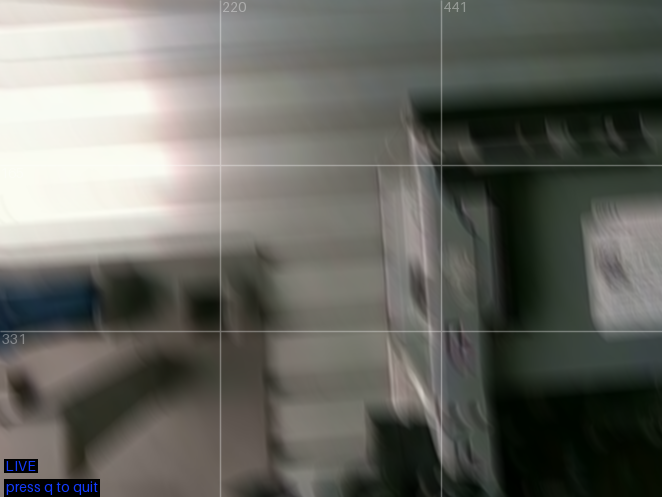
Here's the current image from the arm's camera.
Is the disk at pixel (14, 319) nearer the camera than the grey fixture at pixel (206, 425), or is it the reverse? The disk.
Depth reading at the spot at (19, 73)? 38.0 centimetres.
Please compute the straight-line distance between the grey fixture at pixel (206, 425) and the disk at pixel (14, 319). 14.9 centimetres.
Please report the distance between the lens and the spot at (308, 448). 37.9 centimetres.
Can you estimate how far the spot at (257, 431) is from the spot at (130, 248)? 13.4 centimetres.
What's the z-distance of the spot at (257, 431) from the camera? 37.4 centimetres.
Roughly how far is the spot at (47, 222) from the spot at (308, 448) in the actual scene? 21.0 centimetres.
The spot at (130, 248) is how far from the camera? 38.0 centimetres.
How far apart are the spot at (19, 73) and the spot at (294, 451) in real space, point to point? 28.7 centimetres.
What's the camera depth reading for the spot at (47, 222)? 38.1 centimetres.
